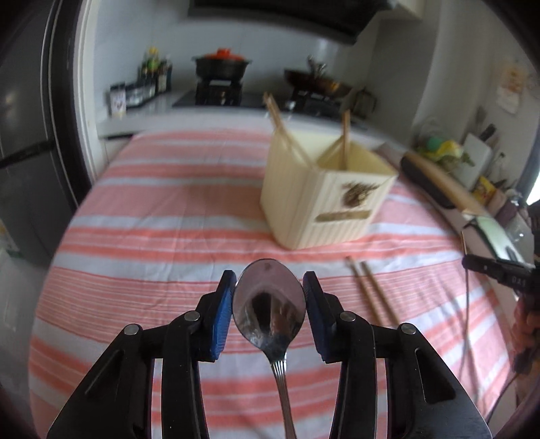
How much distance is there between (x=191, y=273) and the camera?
0.23m

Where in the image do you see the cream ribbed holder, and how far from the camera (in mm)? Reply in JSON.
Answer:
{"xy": [304, 209], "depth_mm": 234}

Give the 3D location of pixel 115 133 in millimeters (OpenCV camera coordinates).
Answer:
(-476, -281, 476)

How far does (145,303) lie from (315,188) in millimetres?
222

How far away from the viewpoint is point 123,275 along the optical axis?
200 mm

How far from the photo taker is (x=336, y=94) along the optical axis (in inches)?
28.52

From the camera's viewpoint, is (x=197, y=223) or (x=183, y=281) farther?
(x=197, y=223)

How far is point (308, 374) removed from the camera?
0.16 m

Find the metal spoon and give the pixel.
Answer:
[269, 304]

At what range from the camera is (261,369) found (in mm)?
163

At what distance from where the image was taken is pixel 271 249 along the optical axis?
0.27 meters

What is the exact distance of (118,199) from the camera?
287 mm

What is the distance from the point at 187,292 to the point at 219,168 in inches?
10.48

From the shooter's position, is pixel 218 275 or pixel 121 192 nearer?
pixel 218 275

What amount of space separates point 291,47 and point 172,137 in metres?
0.87

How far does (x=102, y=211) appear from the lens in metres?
0.26

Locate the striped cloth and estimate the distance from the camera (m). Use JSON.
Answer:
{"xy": [168, 236], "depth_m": 0.255}

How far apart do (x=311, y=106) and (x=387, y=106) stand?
483 mm

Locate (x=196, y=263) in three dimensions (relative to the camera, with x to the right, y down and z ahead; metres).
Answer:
(-0.085, 0.048, 0.236)

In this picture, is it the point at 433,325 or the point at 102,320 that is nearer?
the point at 102,320
